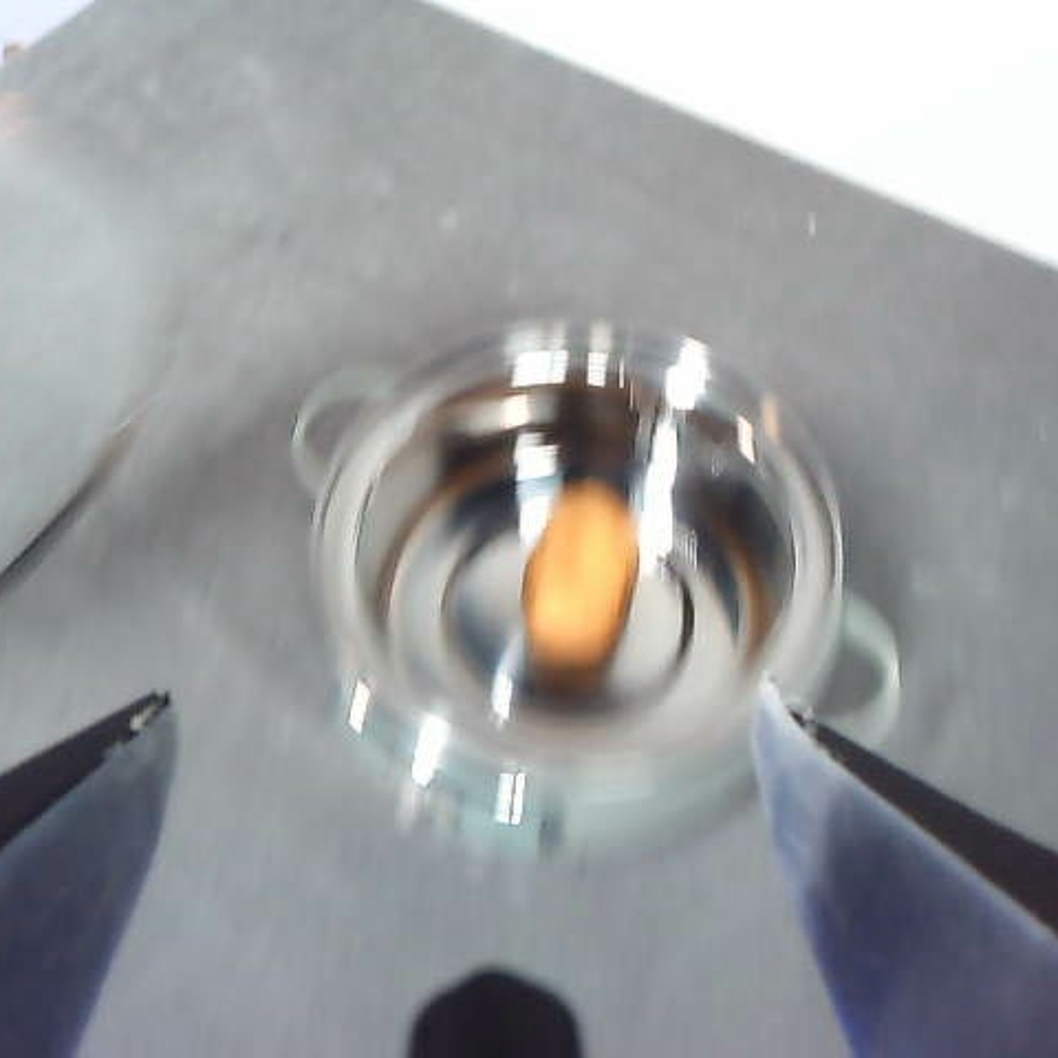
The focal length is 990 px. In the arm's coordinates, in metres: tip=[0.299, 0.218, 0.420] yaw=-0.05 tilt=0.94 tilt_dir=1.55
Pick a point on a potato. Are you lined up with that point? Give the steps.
Potato: pixel (578, 580)
Where the gripper would land, going straight down: (495, 1033)
Offset right in the image ~ 0.040 m
Offset up in the image ~ 0.186 m
Image right, in the arm's axes = (cos(yaw), sin(yaw)) = (cos(-0.05), sin(-0.05)) = (0.999, -0.050)
Image up, in the arm's axes = (-sin(yaw), cos(yaw)) = (0.050, 0.999)
Move = offset right * image right + offset up * image up = 0.040 * (0.999, -0.050) + 0.186 * (0.050, 0.999) = (0.049, 0.184) m
Target = tip + move = (0.299, 0.218) + (0.049, 0.184) = (0.348, 0.402) m
Distance to move = sqrt(0.049**2 + 0.184**2) = 0.190 m
Lined up (within 0.02 m)? 0.190 >= 0.02, so no
